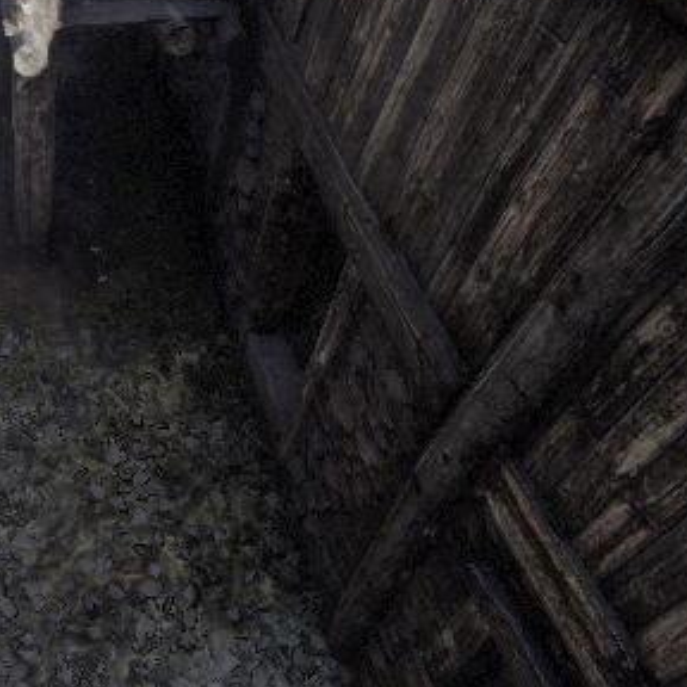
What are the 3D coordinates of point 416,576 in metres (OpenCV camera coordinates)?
(0.44, 1.59, 5.42)

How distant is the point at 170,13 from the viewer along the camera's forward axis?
7.03 m

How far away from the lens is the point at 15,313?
8.26m

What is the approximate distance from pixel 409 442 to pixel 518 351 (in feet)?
4.61

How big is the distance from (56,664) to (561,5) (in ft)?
20.8

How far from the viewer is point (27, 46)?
20.8ft

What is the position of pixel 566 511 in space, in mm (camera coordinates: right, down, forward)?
(1063, 844, 4133)

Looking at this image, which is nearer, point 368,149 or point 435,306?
point 435,306

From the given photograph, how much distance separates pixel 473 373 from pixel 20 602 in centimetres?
491

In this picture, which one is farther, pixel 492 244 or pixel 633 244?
pixel 492 244

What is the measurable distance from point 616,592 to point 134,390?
5.85m

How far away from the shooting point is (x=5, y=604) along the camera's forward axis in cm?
671

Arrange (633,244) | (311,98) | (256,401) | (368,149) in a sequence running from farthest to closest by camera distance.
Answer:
(256,401), (311,98), (368,149), (633,244)

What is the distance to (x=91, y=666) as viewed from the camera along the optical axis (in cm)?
673

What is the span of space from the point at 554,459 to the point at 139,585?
467 centimetres

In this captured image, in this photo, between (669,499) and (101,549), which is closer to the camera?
(669,499)

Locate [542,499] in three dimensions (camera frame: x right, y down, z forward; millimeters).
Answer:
(982, 815, 4265)

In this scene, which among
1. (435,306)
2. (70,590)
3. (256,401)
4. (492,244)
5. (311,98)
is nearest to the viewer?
(492,244)

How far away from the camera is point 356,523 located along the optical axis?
6203mm

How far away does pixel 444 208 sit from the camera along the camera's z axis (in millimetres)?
4853

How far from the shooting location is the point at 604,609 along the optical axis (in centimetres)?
395

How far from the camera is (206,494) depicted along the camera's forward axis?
26.2 feet

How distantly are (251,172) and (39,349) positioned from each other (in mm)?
3129
